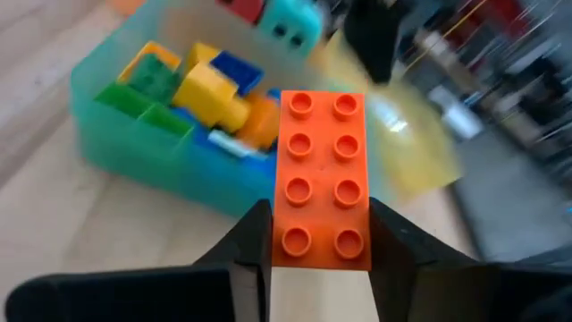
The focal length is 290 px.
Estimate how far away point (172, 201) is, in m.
0.21
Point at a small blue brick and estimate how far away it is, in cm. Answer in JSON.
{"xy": [239, 71], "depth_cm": 25.9}
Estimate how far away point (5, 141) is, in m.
0.17
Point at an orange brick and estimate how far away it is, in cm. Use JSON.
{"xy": [320, 236], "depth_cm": 8.8}
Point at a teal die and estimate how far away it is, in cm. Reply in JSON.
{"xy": [290, 21], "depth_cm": 36.0}
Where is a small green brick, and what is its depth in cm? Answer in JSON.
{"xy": [154, 80], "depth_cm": 21.6}
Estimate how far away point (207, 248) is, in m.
0.21
